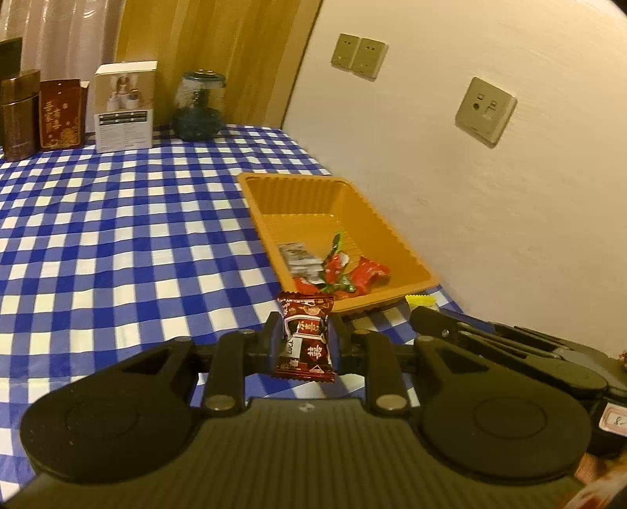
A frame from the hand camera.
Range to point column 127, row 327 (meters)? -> That's 0.262 m.
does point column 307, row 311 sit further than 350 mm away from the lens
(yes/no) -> No
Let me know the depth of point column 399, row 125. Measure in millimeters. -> The camera is 502 mm from point column 399, row 125.
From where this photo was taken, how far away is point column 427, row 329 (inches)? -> Point column 427, row 329 sits about 7.3 in away.
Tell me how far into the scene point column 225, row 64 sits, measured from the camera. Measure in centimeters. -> Point column 225, row 64 sits about 63.1 cm away.
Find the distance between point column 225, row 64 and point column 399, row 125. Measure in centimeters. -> Roughly 47.3 cm in a straight line.
